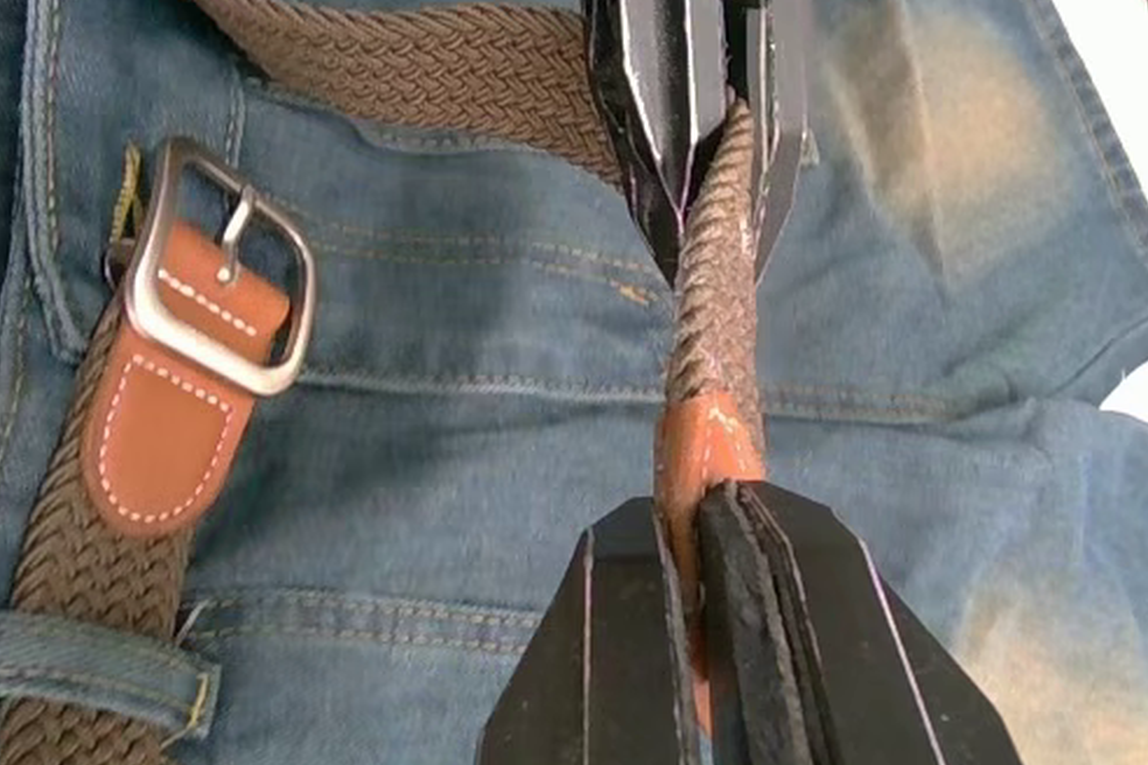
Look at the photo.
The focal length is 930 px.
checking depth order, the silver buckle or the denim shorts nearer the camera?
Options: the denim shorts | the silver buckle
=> the silver buckle
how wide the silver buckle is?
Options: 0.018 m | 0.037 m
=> 0.037 m
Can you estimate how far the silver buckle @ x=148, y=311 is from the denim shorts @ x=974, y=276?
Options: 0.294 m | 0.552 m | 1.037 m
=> 0.294 m
